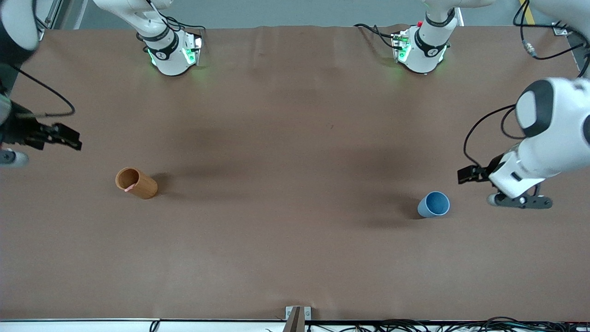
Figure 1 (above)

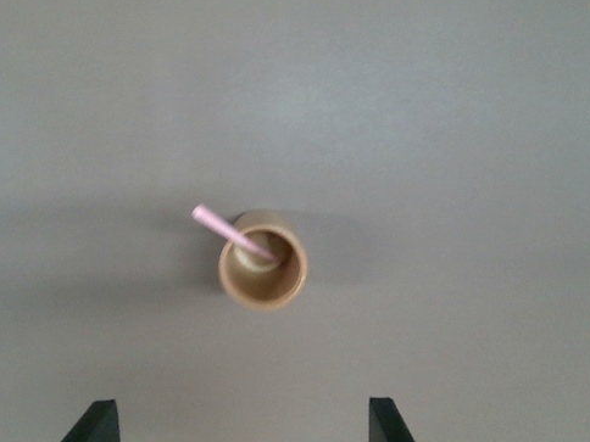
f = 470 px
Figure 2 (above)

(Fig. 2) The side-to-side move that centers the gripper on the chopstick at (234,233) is 21 mm left.
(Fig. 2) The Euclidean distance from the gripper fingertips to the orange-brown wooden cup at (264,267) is 385 mm.
